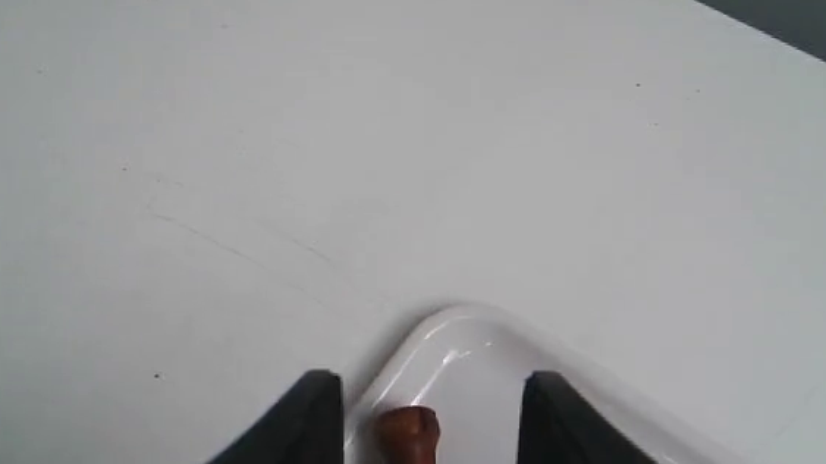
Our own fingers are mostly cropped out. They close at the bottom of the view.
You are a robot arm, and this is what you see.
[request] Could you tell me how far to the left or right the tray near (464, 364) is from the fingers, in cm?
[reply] right by 1.7 centimetres
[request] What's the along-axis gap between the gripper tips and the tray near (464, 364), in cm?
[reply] approximately 15.7 centimetres
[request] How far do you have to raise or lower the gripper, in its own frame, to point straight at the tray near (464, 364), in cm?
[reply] down by 6.9 centimetres
